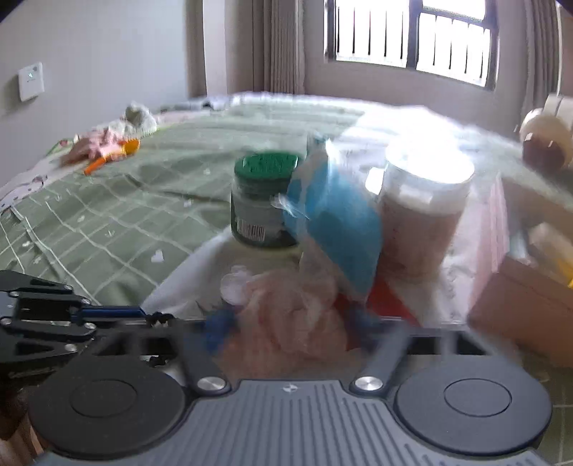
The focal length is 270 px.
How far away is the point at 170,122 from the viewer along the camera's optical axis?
782 millimetres

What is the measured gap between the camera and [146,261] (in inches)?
8.93

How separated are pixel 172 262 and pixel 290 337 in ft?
0.499

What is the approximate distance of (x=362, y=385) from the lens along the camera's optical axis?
0.187 feet

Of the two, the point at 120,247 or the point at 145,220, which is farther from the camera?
the point at 145,220

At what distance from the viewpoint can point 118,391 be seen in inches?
1.87

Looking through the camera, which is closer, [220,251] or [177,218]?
[220,251]

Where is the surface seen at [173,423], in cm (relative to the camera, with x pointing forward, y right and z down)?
(4.3, -2.4, 3.7)

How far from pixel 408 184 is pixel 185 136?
590mm

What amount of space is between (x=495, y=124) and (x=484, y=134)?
1.020 m

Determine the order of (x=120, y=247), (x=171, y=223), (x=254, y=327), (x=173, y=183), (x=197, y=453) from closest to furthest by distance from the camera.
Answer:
(x=197, y=453) < (x=254, y=327) < (x=120, y=247) < (x=171, y=223) < (x=173, y=183)

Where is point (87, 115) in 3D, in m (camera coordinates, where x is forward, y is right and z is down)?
(0.956, -1.041, -0.673)

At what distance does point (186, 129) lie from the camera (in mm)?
655

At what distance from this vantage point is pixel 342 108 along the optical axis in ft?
2.988

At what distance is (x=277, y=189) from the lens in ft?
0.695

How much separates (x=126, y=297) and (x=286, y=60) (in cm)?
218.7

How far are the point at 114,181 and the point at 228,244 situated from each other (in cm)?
26.5

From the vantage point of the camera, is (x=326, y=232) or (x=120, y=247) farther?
(x=120, y=247)

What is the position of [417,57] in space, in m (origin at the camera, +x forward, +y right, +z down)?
(1.455, 0.946, -1.401)

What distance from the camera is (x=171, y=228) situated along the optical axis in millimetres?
270

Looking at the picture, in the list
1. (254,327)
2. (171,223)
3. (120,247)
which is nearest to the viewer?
(254,327)

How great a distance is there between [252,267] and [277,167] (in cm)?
8.7

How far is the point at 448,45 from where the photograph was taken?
1281mm
